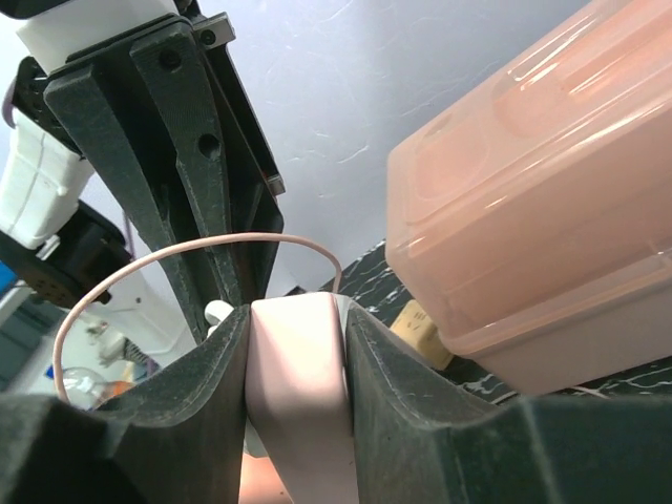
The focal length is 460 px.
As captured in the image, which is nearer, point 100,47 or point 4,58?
point 100,47

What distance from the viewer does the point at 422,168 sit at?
379 millimetres

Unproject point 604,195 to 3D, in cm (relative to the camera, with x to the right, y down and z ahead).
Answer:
(16.4, -3.4, 28.8)

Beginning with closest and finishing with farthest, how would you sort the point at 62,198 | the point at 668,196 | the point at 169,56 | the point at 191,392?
the point at 191,392, the point at 169,56, the point at 668,196, the point at 62,198

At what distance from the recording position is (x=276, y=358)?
12.5cm

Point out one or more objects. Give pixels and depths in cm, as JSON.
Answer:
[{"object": "pink socket", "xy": [297, 399], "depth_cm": 12.1}]

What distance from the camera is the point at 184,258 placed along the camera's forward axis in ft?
0.569

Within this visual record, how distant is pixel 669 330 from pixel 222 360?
361mm

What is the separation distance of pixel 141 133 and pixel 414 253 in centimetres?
21.3

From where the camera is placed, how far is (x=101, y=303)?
47.6 centimetres

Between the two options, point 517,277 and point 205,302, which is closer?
point 205,302

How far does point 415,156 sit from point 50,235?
35.1cm

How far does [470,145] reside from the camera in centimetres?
35.2

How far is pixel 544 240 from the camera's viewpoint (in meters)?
0.310

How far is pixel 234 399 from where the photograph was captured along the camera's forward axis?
0.101 metres

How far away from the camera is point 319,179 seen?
0.804 m

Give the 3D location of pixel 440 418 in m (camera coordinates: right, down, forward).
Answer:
(0.014, 0.023, 0.063)

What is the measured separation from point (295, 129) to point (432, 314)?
491 mm
